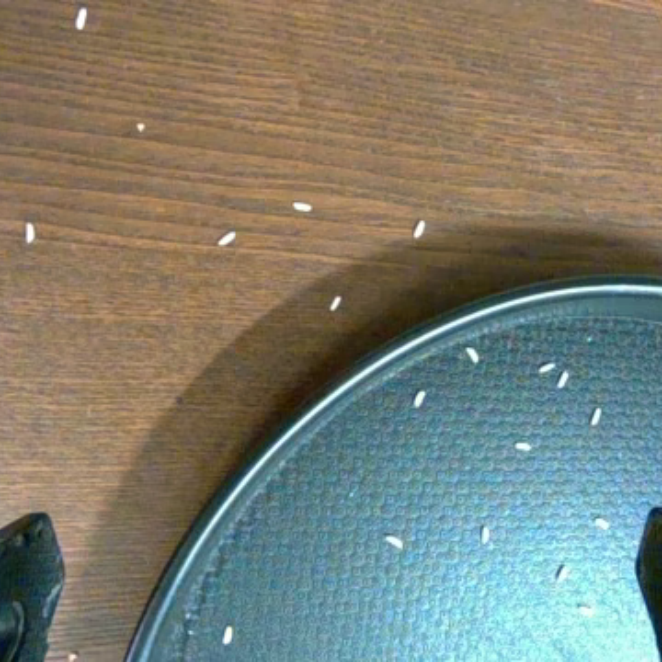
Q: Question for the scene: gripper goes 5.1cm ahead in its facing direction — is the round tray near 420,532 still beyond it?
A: yep
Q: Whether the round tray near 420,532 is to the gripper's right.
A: yep
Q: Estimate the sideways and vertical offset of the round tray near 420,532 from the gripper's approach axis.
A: right 2.5cm, down 9.5cm
